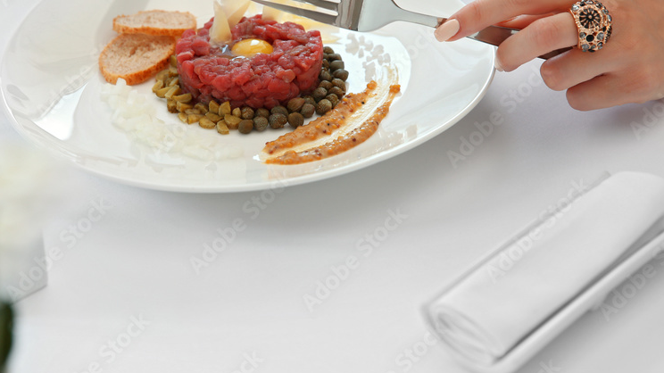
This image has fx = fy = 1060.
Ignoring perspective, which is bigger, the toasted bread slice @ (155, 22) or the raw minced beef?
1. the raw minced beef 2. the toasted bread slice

1

